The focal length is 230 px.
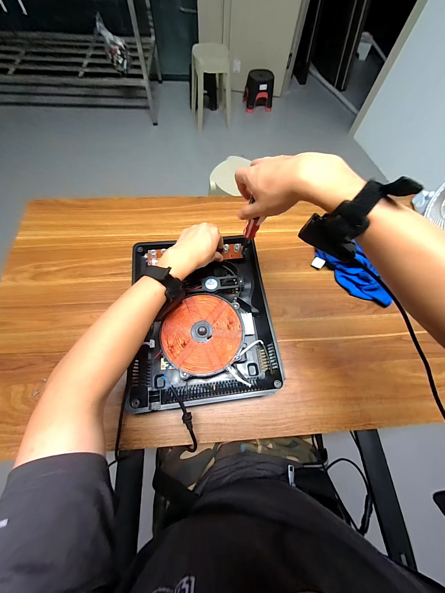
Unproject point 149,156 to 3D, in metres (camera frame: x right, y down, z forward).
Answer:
(-0.676, -1.306, 2.106)

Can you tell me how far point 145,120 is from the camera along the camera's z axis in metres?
1.951

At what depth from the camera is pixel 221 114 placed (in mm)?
2030

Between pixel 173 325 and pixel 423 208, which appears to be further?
pixel 423 208

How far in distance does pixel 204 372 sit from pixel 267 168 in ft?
1.083

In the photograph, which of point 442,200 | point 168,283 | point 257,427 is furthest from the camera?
point 442,200

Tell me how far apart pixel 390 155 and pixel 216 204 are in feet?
6.273

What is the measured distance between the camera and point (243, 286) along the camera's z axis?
0.486 m

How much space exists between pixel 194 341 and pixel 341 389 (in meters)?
0.307

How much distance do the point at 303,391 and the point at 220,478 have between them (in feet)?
0.844

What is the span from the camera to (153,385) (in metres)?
0.425

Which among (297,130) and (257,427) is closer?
(257,427)

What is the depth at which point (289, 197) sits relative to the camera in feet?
0.847

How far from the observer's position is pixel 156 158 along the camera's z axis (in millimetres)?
2122

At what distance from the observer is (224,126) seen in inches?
82.38

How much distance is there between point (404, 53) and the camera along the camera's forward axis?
1532 mm

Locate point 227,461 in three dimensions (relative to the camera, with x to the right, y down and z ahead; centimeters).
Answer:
(1.1, 36.9, 50.5)

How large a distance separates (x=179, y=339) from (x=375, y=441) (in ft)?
1.582

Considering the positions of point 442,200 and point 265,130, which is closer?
point 442,200

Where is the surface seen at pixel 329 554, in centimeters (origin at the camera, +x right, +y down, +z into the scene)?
(10.7, 25.7, 22.5)

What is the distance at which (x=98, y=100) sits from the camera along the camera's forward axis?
189.1cm

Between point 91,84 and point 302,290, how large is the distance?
2.448 m

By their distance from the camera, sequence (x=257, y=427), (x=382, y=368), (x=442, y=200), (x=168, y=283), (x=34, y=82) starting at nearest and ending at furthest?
(x=168, y=283) → (x=257, y=427) → (x=382, y=368) → (x=442, y=200) → (x=34, y=82)
